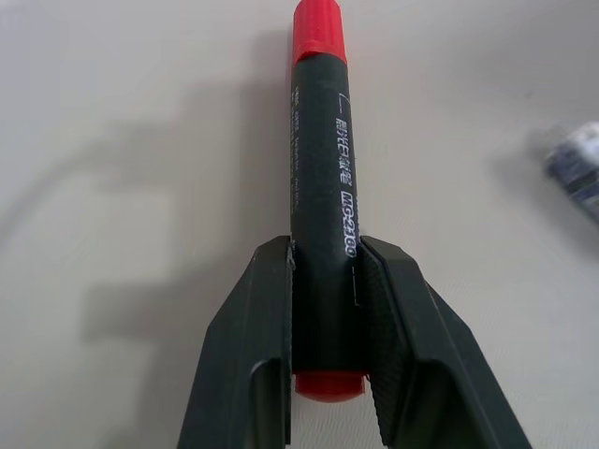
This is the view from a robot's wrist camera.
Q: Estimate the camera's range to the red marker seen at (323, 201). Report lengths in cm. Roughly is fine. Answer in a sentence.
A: Relative to the camera, the red marker seen at (323, 201) sits at a depth of 9 centimetres.
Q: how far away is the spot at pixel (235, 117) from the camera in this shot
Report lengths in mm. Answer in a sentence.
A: Relative to the camera, the spot at pixel (235, 117) sits at a depth of 126 millimetres.
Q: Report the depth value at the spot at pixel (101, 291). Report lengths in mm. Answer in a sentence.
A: Relative to the camera, the spot at pixel (101, 291) sits at a depth of 103 millimetres.
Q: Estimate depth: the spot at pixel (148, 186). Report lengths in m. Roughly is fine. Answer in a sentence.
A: The z-distance from the camera to the spot at pixel (148, 186) is 0.12 metres.
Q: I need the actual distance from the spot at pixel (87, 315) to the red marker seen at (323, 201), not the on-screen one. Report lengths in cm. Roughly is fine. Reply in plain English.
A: Straight-line distance, the spot at pixel (87, 315) to the red marker seen at (323, 201): 7 centimetres.
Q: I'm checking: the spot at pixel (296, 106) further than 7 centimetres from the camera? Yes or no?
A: Yes.
